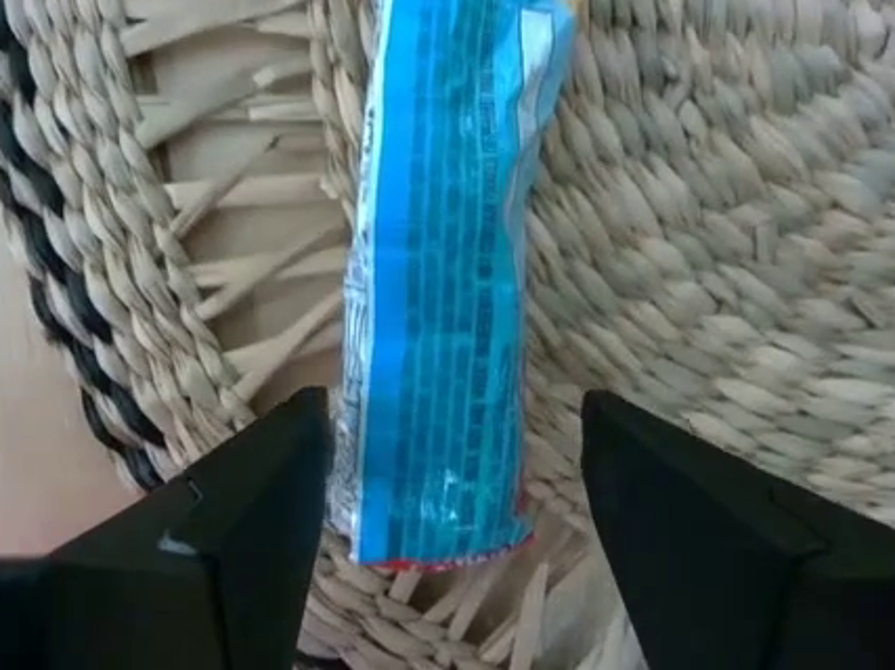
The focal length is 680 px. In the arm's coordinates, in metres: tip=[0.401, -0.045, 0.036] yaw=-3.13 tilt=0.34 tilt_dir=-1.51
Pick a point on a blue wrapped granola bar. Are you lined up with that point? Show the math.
Blue wrapped granola bar: at (439, 275)
Spot straight below the gripper: (456, 417)
Gap right in the picture: about -0.003 m
Gap up in the picture: about 0.023 m
Picture right, in the arm's axes = (cos(yaw), sin(yaw)) = (cos(-3.13), sin(-3.13)) = (-1.000, -0.012)
Picture up, in the arm's axes = (-sin(yaw), cos(yaw)) = (0.012, -1.000)
Move = gap right * picture right + gap up * picture up = -0.003 * (-1.000, -0.012) + 0.023 * (0.012, -1.000) = (0.003, -0.023) m
New position = tip + move = (0.401, -0.045) + (0.003, -0.023) = (0.404, -0.068) m
Length of the move = sqrt(0.003^2 + (-0.023)^2) = 0.023 m
Lined up (within 0.02 m)? 0.023 >= 0.02, so no
